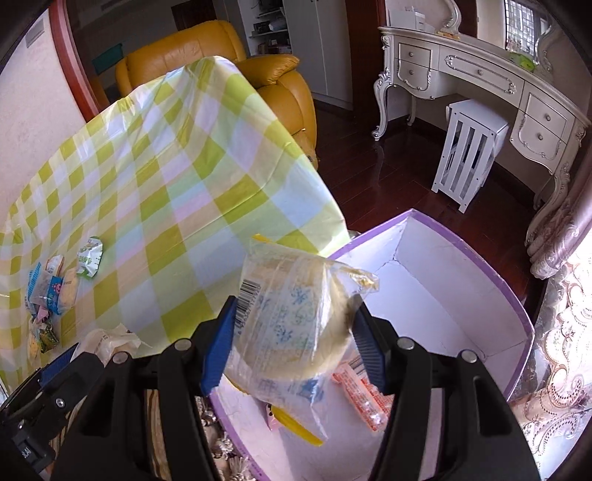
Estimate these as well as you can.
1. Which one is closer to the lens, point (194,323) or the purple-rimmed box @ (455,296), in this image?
point (194,323)
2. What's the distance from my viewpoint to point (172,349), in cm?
6.9 centimeters
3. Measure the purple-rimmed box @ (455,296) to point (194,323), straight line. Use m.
0.325 meters
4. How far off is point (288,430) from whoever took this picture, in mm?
219 millimeters
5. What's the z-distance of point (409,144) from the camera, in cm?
131.6 centimeters
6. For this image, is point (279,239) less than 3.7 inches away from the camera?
no
